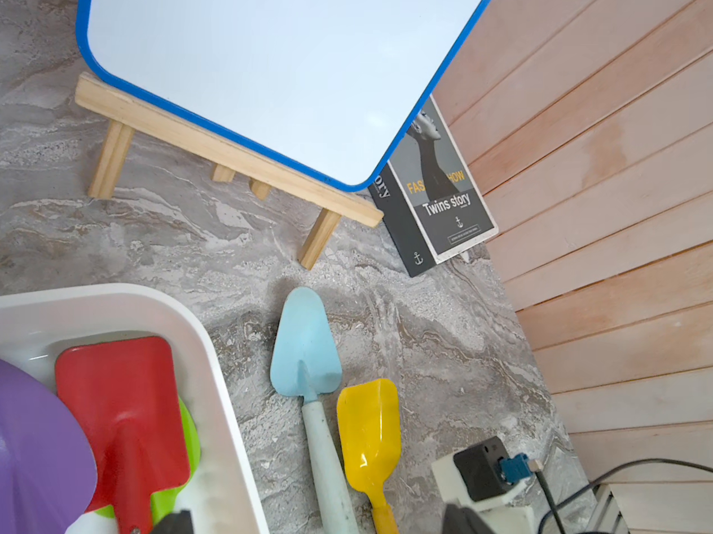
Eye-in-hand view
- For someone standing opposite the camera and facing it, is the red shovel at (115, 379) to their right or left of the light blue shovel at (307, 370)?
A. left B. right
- B
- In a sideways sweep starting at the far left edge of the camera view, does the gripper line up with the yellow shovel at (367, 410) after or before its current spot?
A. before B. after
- B
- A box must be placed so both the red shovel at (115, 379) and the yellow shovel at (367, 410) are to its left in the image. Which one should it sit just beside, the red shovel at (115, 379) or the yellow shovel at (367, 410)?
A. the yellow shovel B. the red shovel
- A
